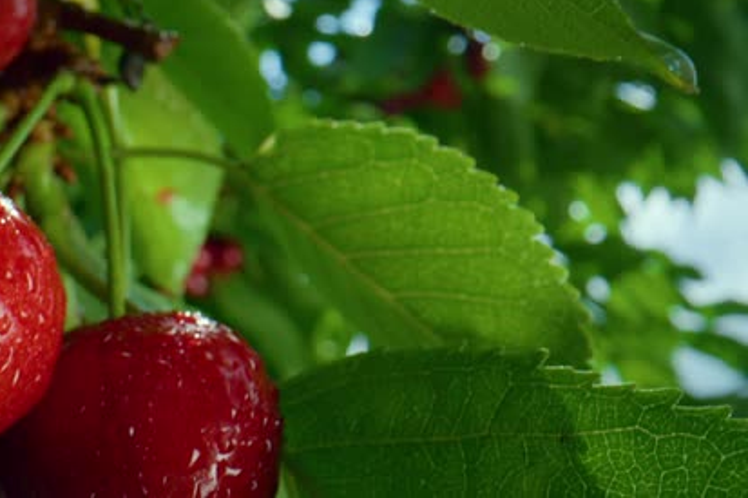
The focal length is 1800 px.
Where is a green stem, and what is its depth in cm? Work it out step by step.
Location: (107, 198)
Edges: (89, 84), (124, 314)
Span in the image = √((124 − 89)² + (314 − 84)²) = 233 px
Physical span ≈ 2.3 cm
Distance from the camera = focal length × physical span / span in the image = 1800 × 2.3 / 233 = 17.8 cm
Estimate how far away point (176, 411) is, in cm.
15.4
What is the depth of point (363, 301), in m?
0.193
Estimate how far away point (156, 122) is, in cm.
24.0
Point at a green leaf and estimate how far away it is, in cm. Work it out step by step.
Location: (413, 239)
Edges: (261, 156), (587, 341)
Span in the image = √((587 − 261)² + (341 − 156)²) = 375 px
Physical span ≈ 4.0 cm
Distance from the camera = focal length × physical span / span in the image = 1800 × 4.0 / 375 = 19.2 cm
